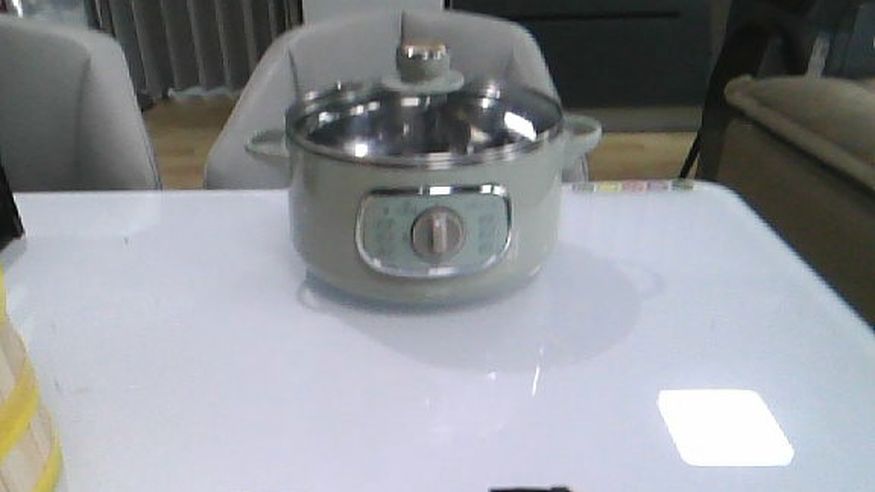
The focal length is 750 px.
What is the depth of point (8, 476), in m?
0.417
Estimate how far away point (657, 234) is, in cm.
74.3
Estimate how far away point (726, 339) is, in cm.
58.6
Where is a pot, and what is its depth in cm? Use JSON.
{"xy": [424, 195], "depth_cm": 54.9}
